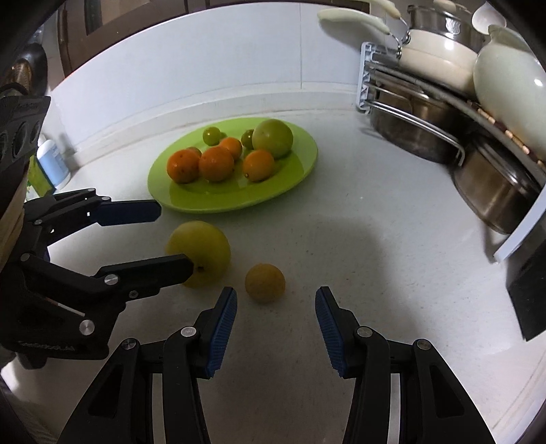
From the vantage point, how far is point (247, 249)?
0.588 ft

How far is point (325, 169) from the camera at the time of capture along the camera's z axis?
0.246 metres

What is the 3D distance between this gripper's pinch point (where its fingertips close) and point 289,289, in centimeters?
2.8

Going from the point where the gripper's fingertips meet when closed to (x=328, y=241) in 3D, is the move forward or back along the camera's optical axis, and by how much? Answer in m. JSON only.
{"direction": "forward", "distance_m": 0.051}

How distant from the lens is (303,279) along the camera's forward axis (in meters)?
0.159

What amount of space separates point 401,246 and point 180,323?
203mm

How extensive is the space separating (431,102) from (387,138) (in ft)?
0.381

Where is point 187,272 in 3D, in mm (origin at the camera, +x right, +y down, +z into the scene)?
(-50, 21, 109)

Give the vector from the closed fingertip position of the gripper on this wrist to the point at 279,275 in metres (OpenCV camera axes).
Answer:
(0.001, -0.009, 0.011)

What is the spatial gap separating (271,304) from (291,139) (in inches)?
7.36

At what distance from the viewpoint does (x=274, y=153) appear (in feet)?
0.767

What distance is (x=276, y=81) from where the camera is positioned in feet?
1.128

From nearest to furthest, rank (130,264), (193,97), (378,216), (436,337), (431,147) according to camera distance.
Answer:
1. (130,264)
2. (436,337)
3. (378,216)
4. (431,147)
5. (193,97)

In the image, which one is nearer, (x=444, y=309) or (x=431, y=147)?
(x=444, y=309)

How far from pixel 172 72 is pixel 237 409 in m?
0.503

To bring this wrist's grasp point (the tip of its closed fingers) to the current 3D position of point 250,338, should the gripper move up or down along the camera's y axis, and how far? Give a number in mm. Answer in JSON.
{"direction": "down", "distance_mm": 36}

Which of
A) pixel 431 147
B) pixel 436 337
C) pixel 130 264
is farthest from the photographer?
pixel 431 147

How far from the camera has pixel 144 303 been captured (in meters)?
0.148

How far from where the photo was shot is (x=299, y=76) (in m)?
0.339

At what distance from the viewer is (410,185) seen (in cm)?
22.8

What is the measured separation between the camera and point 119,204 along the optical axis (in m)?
0.122

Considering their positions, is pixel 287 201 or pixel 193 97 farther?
pixel 193 97

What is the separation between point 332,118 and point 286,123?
12.9 cm

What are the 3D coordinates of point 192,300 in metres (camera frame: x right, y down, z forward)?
(-0.066, 0.052, 0.151)

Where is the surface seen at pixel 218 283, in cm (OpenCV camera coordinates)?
(-4.5, 3.9, 15.9)

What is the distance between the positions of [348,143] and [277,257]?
227 millimetres

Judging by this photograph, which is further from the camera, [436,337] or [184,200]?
[184,200]
